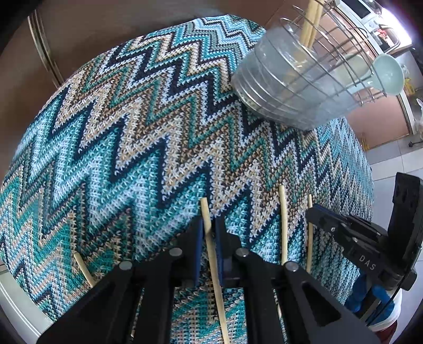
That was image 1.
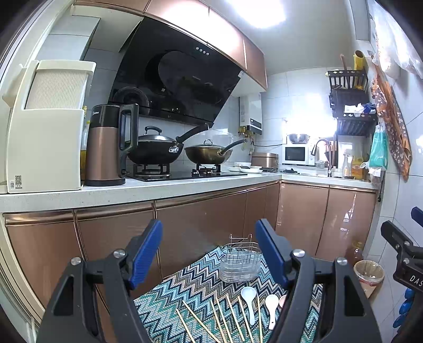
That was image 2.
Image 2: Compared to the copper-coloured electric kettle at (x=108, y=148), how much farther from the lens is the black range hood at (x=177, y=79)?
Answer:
The black range hood at (x=177, y=79) is 39.4 centimetres farther back.
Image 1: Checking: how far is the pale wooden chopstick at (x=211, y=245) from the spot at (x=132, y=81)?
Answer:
Around 16.4 centimetres, point to point.
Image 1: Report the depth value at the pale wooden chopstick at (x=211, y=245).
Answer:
Approximately 12.0 centimetres.
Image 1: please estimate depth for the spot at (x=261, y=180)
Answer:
Close to 14.9 centimetres.
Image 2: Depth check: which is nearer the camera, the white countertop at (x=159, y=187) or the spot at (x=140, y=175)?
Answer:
Looks like the white countertop at (x=159, y=187).
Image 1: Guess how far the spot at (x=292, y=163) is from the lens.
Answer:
Its depth is about 17.0 centimetres.
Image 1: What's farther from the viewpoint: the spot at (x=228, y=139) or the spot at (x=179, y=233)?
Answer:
My answer is the spot at (x=228, y=139).
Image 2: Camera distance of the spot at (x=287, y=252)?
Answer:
The spot at (x=287, y=252) sits about 8.3 centimetres away.
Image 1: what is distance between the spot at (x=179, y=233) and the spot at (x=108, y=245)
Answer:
About 5.6 centimetres, straight-line.
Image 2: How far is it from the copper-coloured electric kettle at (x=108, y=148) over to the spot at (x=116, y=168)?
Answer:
approx 6.8 centimetres
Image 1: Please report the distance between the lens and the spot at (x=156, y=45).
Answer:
It's about 13.8 centimetres away.
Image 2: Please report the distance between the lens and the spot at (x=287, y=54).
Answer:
131.2 centimetres, roughly.
